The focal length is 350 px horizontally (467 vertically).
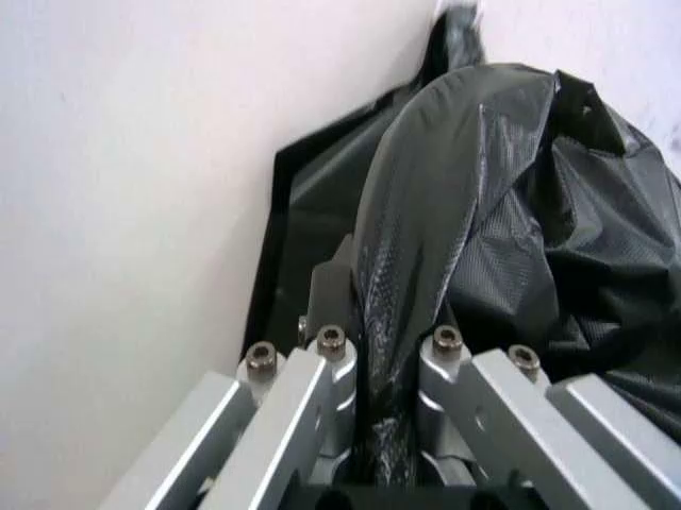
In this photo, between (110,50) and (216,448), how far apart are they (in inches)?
11.05

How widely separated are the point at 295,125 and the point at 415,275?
25.9 centimetres

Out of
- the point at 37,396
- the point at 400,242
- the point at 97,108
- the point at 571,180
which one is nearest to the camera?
the point at 400,242

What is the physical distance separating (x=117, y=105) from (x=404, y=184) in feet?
0.877

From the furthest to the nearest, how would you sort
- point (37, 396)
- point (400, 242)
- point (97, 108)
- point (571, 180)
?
point (37, 396)
point (97, 108)
point (571, 180)
point (400, 242)

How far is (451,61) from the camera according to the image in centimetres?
33.4

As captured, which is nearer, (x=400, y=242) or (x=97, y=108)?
(x=400, y=242)

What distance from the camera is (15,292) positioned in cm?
28.8

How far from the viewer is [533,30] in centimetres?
40.0

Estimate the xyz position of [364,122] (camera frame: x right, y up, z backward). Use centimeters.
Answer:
(2.6, 9.6, -33.0)

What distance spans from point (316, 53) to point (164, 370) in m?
0.287

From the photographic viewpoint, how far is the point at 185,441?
0.065 m

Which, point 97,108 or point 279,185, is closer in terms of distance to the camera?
point 97,108

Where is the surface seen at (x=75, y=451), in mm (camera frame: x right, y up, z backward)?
(-272, -151, -355)

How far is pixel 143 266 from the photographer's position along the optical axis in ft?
1.051

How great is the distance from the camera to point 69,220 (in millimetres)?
286

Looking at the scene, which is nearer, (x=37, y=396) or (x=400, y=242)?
(x=400, y=242)

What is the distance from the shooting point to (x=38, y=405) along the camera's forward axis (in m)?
0.326

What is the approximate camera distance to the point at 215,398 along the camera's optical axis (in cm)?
7.3

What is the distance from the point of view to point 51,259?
290 mm

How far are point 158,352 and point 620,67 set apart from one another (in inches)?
25.72

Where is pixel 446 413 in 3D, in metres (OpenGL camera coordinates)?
(0.028, -0.030, -0.087)

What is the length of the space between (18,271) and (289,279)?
225mm
